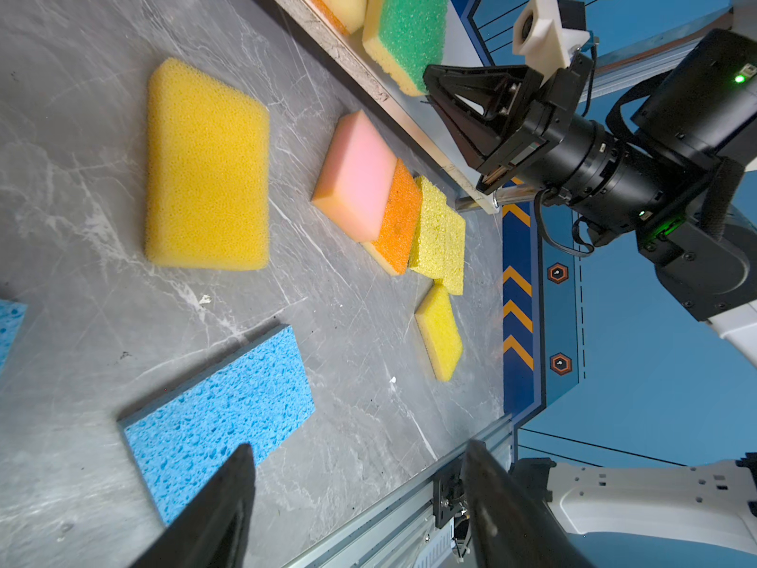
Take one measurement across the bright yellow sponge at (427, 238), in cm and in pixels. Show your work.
Physical size ≈ 12.5 cm
Edges: (426, 275), (430, 181)
Size in the image = √((430 − 426)² + (275 − 181)²) = 94 px
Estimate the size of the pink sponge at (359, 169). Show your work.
Physical size ≈ 10.4 cm
Edges: (342, 229), (373, 125)
Size in the image = √((373 − 342)² + (229 − 125)²) = 109 px
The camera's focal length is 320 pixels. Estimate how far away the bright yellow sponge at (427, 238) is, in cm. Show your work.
Distance from the camera = focal length × physical size ÷ size in the image = 320 × 12.5 ÷ 94 = 42.6 cm
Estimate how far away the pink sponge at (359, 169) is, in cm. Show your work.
Distance from the camera = focal length × physical size ÷ size in the image = 320 × 10.4 ÷ 109 = 30.5 cm
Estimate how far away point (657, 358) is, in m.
0.633
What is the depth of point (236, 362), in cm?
21.8
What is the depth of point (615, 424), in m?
0.661
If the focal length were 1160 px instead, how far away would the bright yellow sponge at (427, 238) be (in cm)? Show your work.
Distance from the camera = focal length × physical size ÷ size in the image = 1160 × 12.5 ÷ 94 = 154.3 cm
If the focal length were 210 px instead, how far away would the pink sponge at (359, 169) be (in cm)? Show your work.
Distance from the camera = focal length × physical size ÷ size in the image = 210 × 10.4 ÷ 109 = 20.0 cm
